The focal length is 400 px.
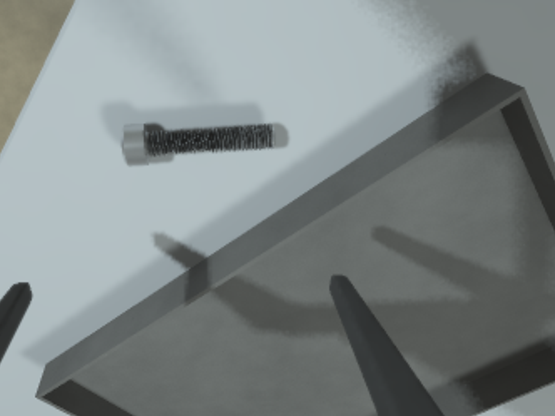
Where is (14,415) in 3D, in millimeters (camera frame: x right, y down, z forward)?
(-191, 149, 266)

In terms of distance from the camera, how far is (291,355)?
27.7 centimetres

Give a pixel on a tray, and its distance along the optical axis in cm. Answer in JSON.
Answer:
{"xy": [422, 261], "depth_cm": 24.8}

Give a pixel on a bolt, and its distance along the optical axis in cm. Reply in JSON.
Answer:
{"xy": [173, 142], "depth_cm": 16.4}

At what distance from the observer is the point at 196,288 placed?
0.207 meters

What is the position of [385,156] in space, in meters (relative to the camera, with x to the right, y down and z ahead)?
(0.046, -0.025, 0.193)

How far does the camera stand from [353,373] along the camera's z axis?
11.82 inches

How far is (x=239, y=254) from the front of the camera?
205 mm

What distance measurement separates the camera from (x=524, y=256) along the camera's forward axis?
0.859ft

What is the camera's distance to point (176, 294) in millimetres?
213

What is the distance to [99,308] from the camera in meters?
0.225

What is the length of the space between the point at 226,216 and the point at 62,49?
11.0 cm

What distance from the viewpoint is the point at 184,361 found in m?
0.261
